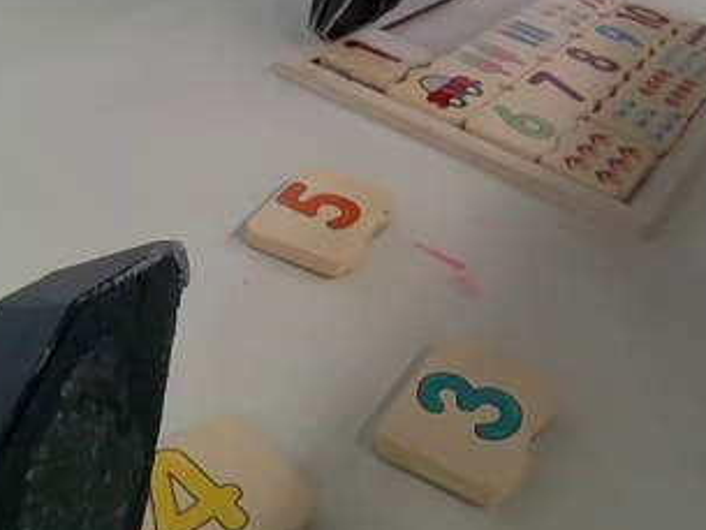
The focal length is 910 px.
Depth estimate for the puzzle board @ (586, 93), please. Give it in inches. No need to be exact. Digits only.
13

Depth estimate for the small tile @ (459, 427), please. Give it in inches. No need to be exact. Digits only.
7

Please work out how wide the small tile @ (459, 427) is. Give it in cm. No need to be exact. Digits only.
3

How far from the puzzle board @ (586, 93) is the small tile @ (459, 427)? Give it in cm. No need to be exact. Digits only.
17

